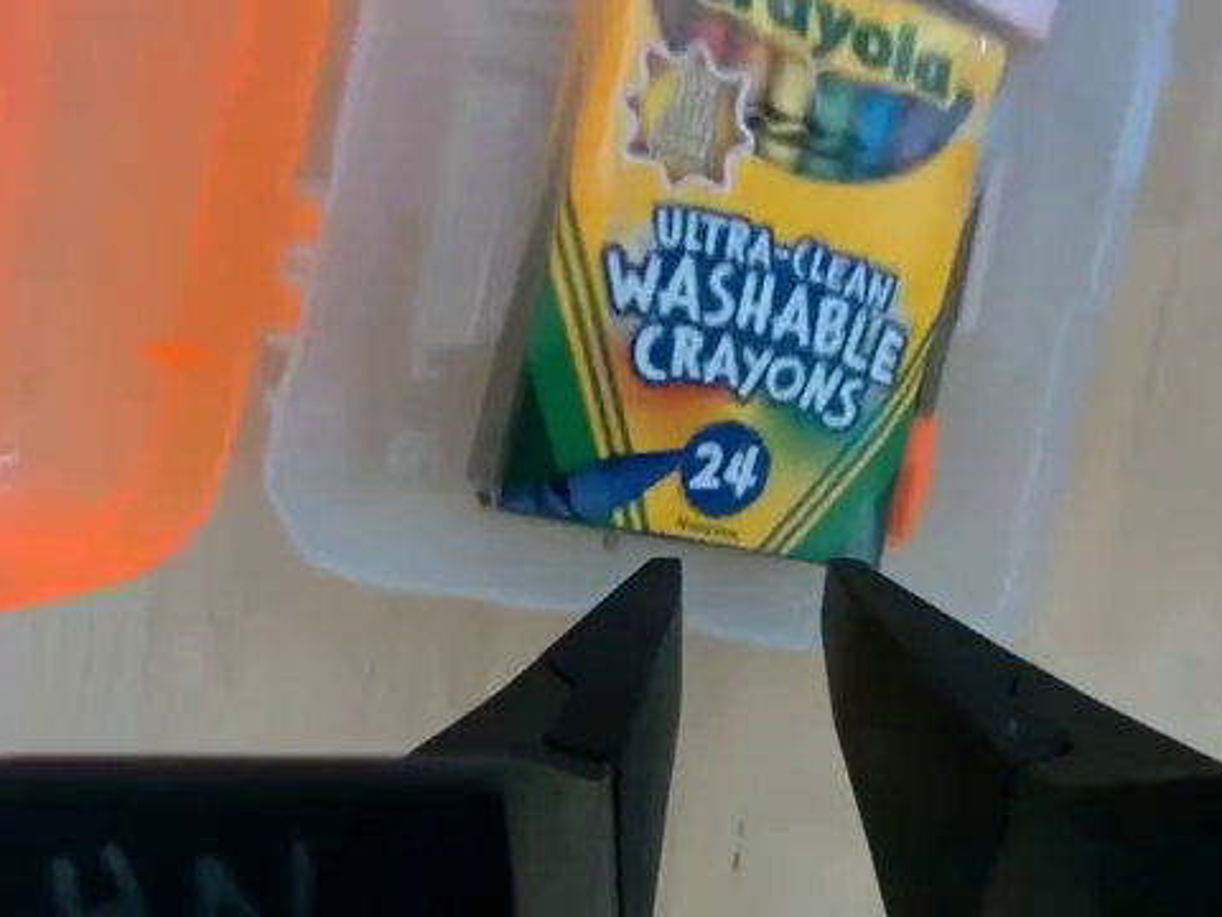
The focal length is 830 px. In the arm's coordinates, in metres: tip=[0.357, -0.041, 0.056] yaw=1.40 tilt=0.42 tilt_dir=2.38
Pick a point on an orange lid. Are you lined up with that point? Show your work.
Orange lid: pixel (82, 215)
Where the gripper would land: (652, 559)
Offset right in the picture ≈ -0.100 m
Offset up in the picture ≈ 0.064 m
Picture right, in the arm's axes = (cos(yaw), sin(yaw)) = (cos(1.40), sin(1.40)) = (0.170, 0.985)
Picture up, in the arm's axes = (-sin(yaw), cos(yaw)) = (-0.985, 0.170)
Move = offset right × picture right + offset up × picture up = -0.100 × (0.170, 0.985) + 0.064 × (-0.985, 0.170) = (-0.080, -0.088) m
Target = tip + move = (0.357, -0.041) + (-0.080, -0.088) = (0.277, -0.129) m
Length of the move = √((-0.080)² + (-0.088)²) = 0.119 m
Lined up (within 0.02 m)? 0.119 ≥ 0.02, so no
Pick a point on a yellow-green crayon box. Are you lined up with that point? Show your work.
Yellow-green crayon box: pixel (772, 128)
Where the gripper would land: (652, 559)
Offset right in the picture ≈ 0.012 m
Offset up in the picture ≈ 0.075 m
Picture right, in the arm's axes = (cos(yaw), sin(yaw)) = (cos(1.40), sin(1.40)) = (0.170, 0.985)
Picture up, in the arm's axes = (-sin(yaw), cos(yaw)) = (-0.985, 0.170)
Move = offset right × picture right + offset up × picture up = 0.012 × (0.170, 0.985) + 0.075 × (-0.985, 0.170) = (-0.072, 0.025) m
Target = tip + move = (0.357, -0.041) + (-0.072, 0.025) = (0.285, -0.016) m
Length of the move = √((-0.072)² + 0.025²) = 0.076 m
Lined up (within 0.02 m)? 0.076 ≥ 0.02, so no
